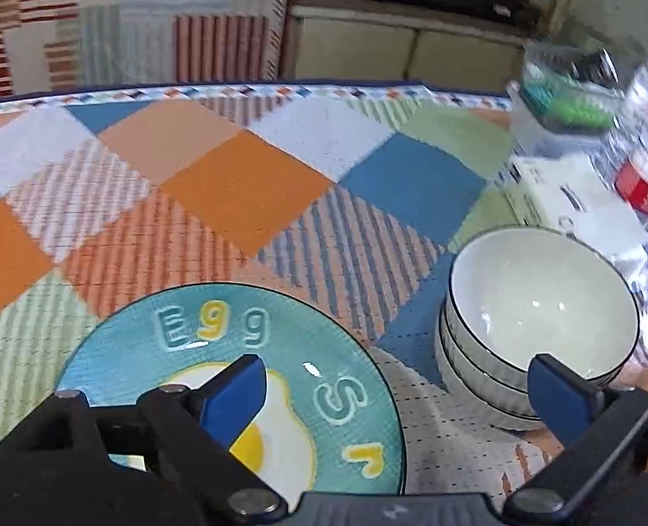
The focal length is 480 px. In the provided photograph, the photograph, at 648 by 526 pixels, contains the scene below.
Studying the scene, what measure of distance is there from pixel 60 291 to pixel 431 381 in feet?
0.94

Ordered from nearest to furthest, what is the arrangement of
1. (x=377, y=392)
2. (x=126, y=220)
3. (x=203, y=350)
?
1. (x=377, y=392)
2. (x=203, y=350)
3. (x=126, y=220)

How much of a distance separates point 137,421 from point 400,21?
1.31 m

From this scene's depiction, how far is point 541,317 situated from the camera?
28.4 centimetres

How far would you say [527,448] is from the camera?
289mm

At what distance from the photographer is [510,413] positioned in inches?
9.80

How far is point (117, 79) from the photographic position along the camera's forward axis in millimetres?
1183

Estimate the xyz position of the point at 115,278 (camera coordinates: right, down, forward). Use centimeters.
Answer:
(-16.3, 1.3, 35.4)

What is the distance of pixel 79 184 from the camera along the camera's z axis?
415 mm

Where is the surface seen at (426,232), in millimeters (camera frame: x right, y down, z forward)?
(90, -27, 418)

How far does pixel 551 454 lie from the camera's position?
0.935ft

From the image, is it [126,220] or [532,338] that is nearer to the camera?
[532,338]

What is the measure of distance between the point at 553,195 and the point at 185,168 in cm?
34.0

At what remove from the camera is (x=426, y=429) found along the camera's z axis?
29.8 centimetres

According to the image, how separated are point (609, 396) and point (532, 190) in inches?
13.46

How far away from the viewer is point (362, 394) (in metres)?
0.27

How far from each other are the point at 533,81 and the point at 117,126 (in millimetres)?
463

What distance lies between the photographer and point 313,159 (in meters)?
0.47

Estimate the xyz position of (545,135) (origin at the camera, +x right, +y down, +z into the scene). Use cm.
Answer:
(23.4, -13.7, 46.5)

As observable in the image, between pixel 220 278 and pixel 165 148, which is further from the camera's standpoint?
pixel 165 148

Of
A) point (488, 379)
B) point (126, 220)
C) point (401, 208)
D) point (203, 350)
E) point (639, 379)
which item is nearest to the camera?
point (488, 379)

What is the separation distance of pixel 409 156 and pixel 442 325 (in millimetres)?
259

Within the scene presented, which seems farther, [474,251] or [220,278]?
[220,278]
